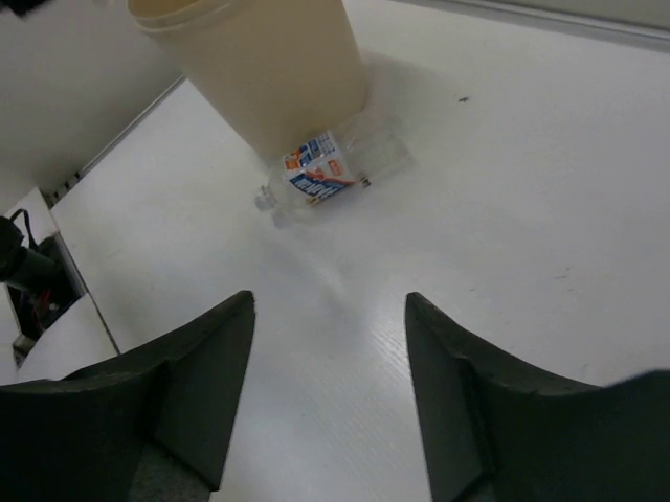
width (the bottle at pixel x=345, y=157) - 7.4 cm
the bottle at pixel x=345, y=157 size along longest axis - 20.5 cm
